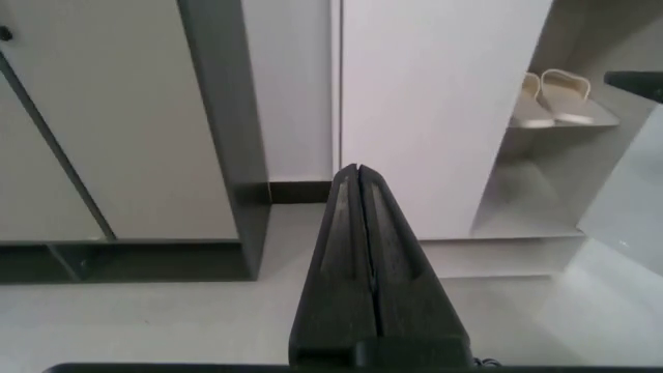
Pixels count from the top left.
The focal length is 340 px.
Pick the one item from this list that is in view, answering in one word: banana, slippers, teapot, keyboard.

Slippers

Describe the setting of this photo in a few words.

Indoors, facing cabinets on a pale floor

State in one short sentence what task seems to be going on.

The gripper is empty and facing an open cabinet, perhaps to handle the footwear or the door, but the exact task isn't clear.

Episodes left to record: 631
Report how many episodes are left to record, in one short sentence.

There are 631 episodes left to record.

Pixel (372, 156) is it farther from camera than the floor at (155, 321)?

no

